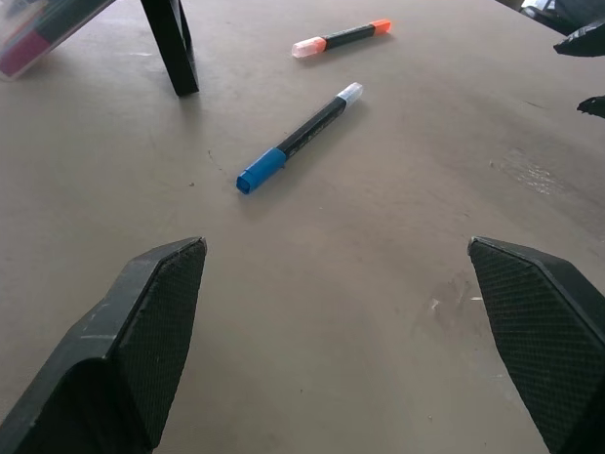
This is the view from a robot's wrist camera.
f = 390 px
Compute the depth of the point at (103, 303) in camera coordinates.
Maybe 65 millimeters.
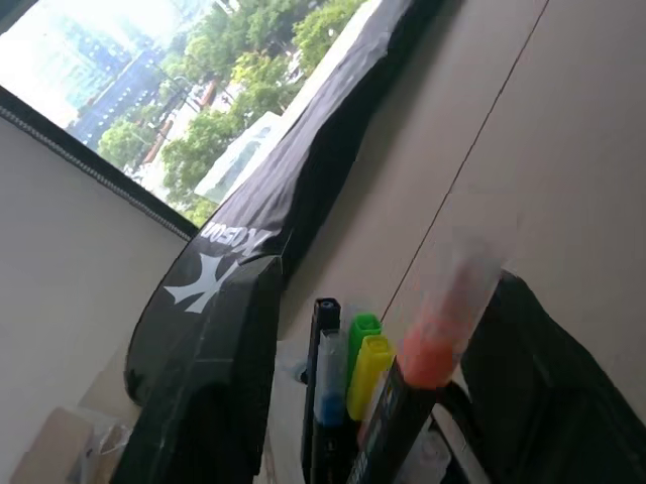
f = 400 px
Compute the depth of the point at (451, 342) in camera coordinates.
Maybe 64 millimeters.
